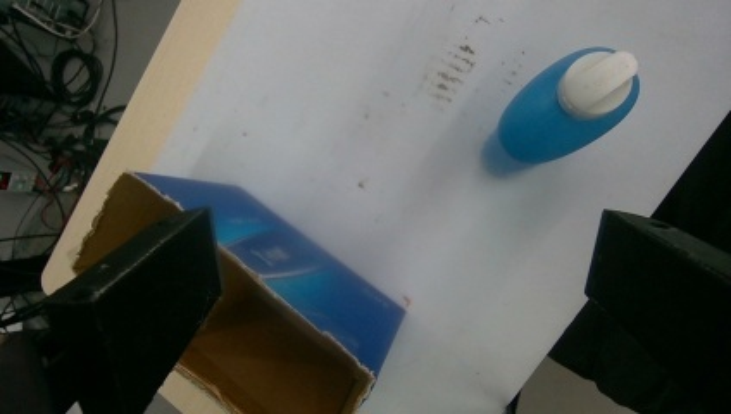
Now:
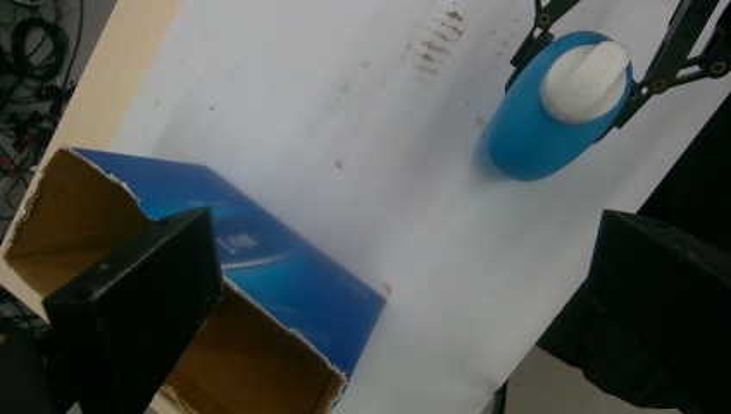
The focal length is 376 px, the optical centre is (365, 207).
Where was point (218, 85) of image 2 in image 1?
[250, 113]
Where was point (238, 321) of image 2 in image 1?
[268, 330]
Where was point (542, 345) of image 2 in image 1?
[555, 357]
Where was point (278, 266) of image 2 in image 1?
[309, 277]
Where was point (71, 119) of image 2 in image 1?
[117, 145]
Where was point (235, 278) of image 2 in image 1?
[274, 286]
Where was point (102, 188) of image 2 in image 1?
[152, 207]
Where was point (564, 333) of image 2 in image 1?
[578, 346]
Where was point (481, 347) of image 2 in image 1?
[497, 356]
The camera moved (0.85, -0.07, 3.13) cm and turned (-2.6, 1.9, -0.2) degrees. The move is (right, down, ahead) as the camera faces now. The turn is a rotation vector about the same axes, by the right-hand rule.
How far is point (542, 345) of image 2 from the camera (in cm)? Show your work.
Same point in image 1: (555, 357)
Lens distortion: small
Without the rotation = (555, 357) rotated by (2.6, -1.9, 0.2) degrees = (536, 336)
Shift in y = 336 − 345 = -9 px, too small to triangulate
Estimated depth ≈ 51.6 cm
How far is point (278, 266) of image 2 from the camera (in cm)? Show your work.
Same point in image 1: (309, 277)
Lens distortion: small
Without the rotation = (309, 277) rotated by (2.6, -1.9, 0.2) degrees = (296, 260)
Shift in x = 296 − 278 = 18 px
Pixels from centre = 296 − 365 = -69 px
Depth = (focal length × move right − pixels from centre × move ahead) ÷ shift = (376 × 0.85 − (-69) × 3.13) ÷ 18 = (319.6 − (-215.97)) ÷ 18 = 535.57 ÷ 18 = 29.8 cm
